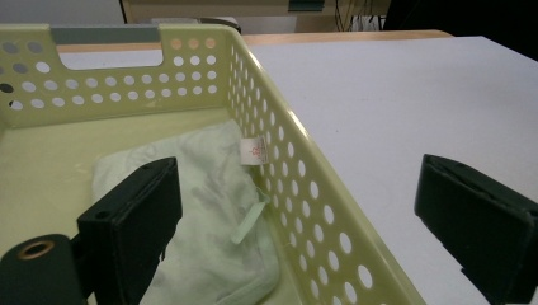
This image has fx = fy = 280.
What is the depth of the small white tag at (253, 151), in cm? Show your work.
True size ≈ 2.0 cm
Opposite edges: (253, 137), (253, 164)
Size in pixels = 164 − 137 = 27 px
Distance from the camera = focal length × true size / size in pixels = 280 × 2.0 / 27 = 20.7 cm
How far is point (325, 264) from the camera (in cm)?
13.5
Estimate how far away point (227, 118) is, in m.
0.281
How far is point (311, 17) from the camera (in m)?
1.859
